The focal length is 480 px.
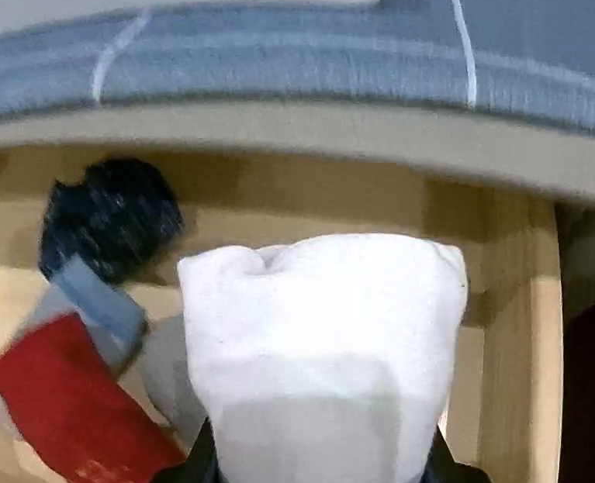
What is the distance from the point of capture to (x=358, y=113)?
148 mm

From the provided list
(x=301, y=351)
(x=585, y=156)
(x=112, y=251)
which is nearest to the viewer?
(x=301, y=351)

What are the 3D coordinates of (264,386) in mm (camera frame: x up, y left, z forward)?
(-27, 6, 87)

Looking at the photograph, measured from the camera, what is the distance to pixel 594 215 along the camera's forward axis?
0.18 metres

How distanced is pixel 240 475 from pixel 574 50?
0.616ft

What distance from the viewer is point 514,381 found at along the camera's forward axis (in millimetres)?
193

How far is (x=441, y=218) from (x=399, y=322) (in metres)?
0.21

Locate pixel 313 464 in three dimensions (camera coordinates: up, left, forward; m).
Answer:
(-0.041, -0.003, 0.082)

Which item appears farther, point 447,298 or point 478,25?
point 478,25

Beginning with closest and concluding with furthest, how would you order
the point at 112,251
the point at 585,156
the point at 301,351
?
1. the point at 301,351
2. the point at 585,156
3. the point at 112,251

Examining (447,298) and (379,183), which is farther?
(379,183)

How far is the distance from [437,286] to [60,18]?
199 mm

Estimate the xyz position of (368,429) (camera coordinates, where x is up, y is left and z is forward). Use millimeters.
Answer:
(-34, -13, 83)

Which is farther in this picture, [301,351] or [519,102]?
[519,102]

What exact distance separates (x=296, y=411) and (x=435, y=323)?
32 millimetres

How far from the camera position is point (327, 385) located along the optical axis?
0.09 m

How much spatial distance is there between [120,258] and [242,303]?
0.616ft

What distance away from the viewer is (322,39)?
6.19 inches

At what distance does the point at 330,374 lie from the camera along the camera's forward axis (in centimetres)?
8.6

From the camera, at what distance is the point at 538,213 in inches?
8.07

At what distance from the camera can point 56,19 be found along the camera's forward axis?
0.603ft

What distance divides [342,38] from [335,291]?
10.5 cm

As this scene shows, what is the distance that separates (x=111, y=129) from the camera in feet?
0.51
